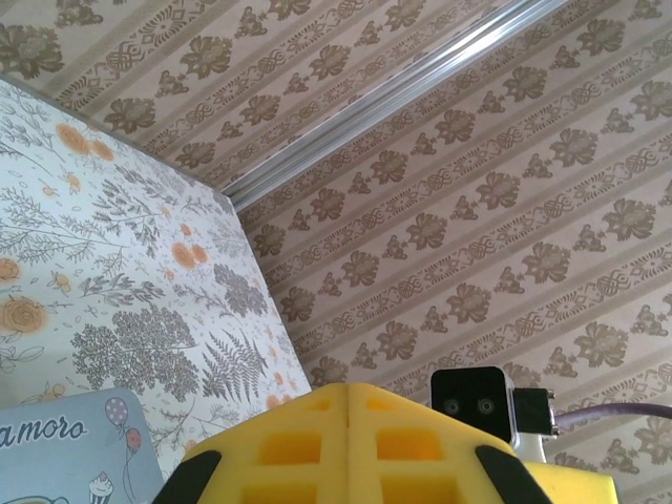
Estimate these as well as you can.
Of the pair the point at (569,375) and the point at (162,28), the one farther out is the point at (569,375).
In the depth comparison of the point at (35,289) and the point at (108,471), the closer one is the point at (108,471).
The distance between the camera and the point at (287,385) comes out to 609 millimetres.
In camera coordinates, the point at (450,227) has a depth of 700 millimetres.
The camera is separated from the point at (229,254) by 665 millimetres.
